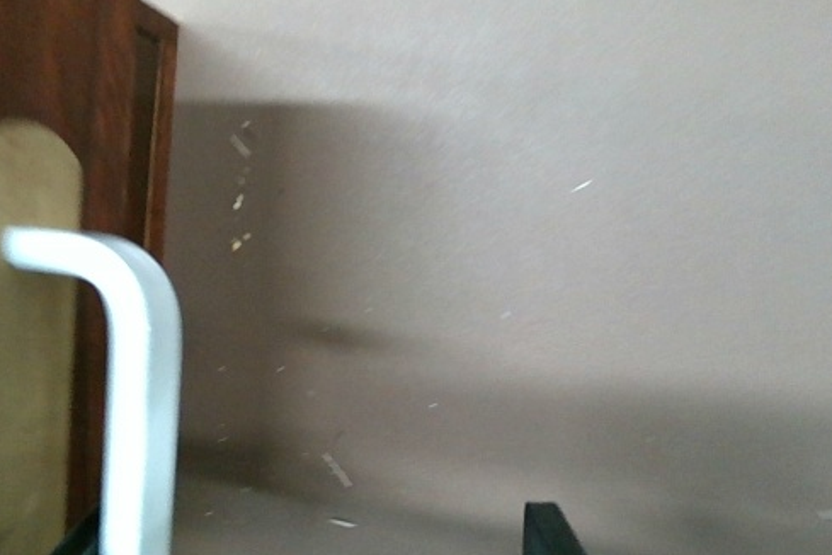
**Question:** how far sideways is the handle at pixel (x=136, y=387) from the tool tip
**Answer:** Left 3.4 cm.

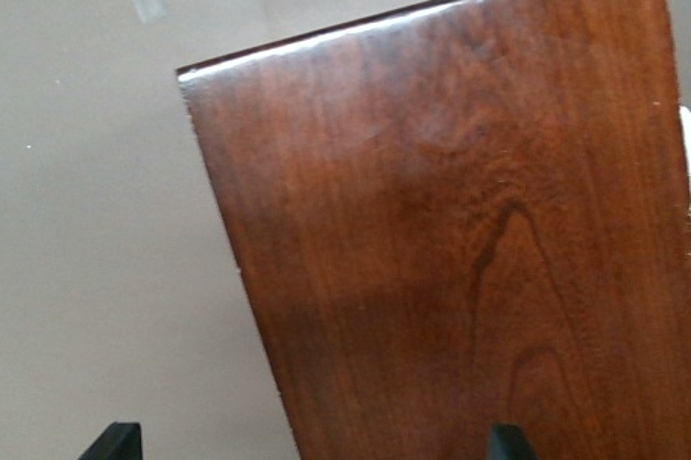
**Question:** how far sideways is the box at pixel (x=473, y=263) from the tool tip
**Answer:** Right 7.7 cm.

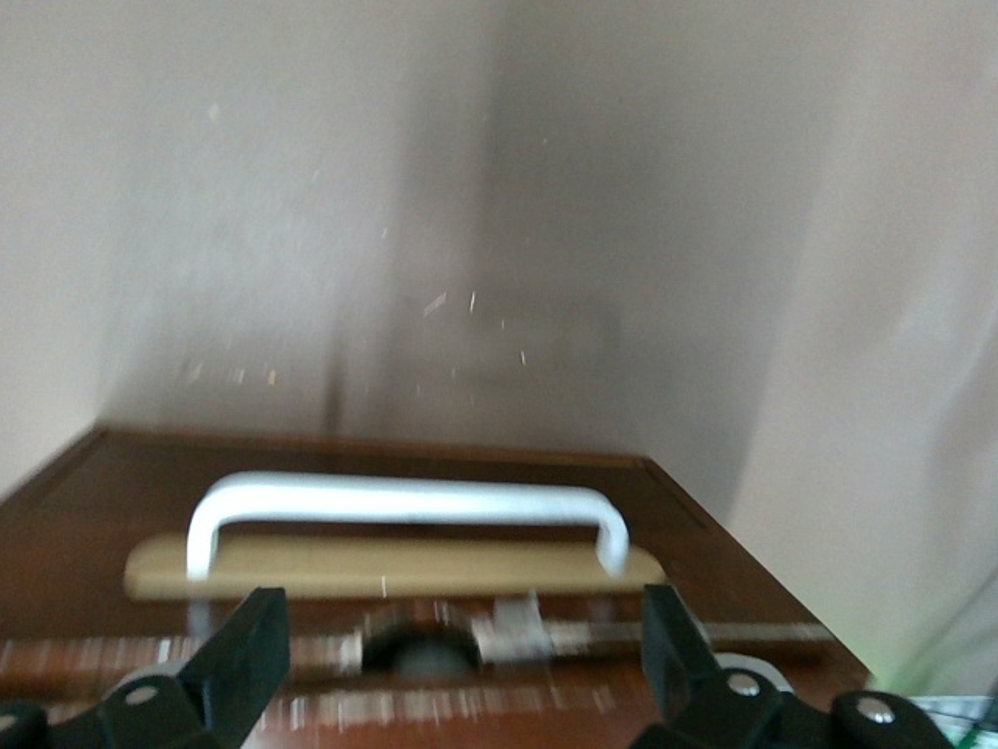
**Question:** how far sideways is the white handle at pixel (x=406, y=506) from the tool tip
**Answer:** Left 2.7 cm.

